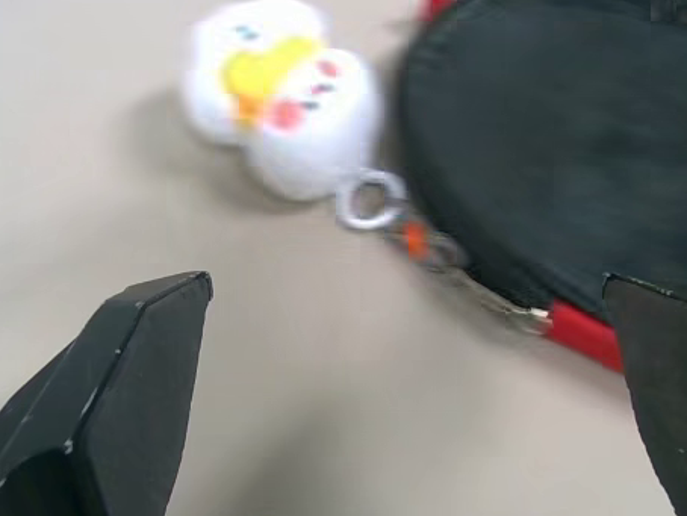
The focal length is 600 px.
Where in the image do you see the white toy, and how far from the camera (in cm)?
[283,96], 17.7 cm

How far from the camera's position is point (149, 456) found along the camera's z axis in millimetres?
73

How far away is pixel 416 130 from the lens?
0.638ft

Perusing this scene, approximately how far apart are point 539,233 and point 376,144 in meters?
0.063

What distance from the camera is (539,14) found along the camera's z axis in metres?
0.236

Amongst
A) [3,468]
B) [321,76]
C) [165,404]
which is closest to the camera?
[3,468]

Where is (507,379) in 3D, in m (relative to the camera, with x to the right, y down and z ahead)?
(0.045, 0.033, 0.163)

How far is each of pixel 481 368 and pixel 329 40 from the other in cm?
15.3

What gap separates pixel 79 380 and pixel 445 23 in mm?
205

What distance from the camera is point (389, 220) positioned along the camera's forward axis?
0.190 meters

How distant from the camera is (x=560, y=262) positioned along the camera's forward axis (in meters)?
0.167

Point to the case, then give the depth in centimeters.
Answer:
[633, 179], 18.8 centimeters

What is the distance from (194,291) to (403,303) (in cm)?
9.2

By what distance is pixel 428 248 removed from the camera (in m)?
0.180

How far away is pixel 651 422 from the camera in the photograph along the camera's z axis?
3.41 inches

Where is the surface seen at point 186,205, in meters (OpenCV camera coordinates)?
(-0.051, -0.017, 0.196)

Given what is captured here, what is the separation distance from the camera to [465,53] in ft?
0.722

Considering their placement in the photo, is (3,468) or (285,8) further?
(285,8)

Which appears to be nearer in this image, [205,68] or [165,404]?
[165,404]
